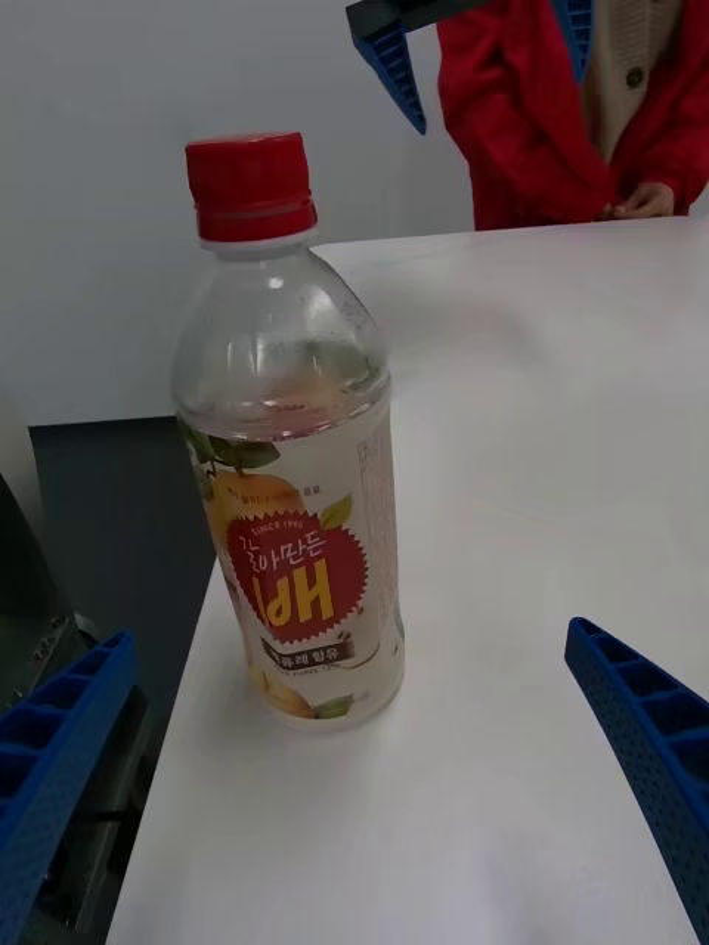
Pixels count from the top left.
- will need to grip the plastic bottle, how wide is it
(Unit: cm) Leave out the unit.
= 6.1
